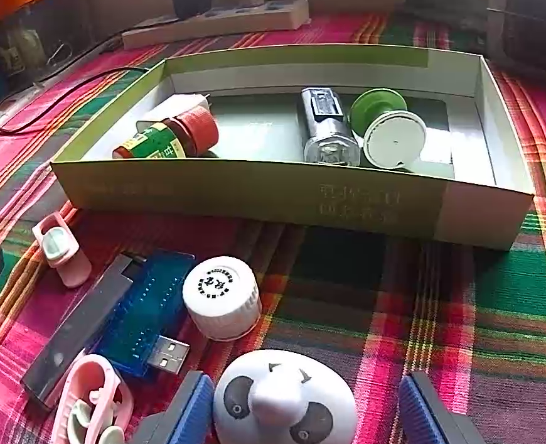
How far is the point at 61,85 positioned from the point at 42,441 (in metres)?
0.478

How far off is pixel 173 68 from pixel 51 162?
0.143 m

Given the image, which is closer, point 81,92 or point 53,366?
point 53,366

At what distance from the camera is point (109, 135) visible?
0.242 meters

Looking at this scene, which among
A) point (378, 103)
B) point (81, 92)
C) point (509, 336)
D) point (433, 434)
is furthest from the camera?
point (81, 92)

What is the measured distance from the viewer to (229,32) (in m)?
0.452

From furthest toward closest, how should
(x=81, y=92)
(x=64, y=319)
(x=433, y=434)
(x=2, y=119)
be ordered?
(x=2, y=119)
(x=81, y=92)
(x=64, y=319)
(x=433, y=434)

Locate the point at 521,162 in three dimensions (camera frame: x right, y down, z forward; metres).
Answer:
(0.107, -0.030, 0.143)

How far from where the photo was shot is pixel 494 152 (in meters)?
0.190

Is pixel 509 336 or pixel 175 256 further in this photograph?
pixel 175 256

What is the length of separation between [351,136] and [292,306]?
9.4 cm

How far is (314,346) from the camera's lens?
13.3 centimetres

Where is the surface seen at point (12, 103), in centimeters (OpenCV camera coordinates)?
(-39.6, -19.6, 47.3)

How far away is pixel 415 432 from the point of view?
0.283 ft

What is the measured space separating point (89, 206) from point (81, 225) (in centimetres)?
1.2

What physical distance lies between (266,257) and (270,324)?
35 millimetres

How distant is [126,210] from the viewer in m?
0.205

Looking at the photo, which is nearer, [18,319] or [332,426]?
[332,426]

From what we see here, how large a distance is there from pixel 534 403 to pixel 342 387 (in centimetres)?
7.4

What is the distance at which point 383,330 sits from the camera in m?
0.133

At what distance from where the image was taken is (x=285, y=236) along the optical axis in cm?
17.4

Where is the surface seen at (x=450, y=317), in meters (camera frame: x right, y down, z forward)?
(0.067, 0.035, 0.132)

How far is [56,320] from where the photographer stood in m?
0.159
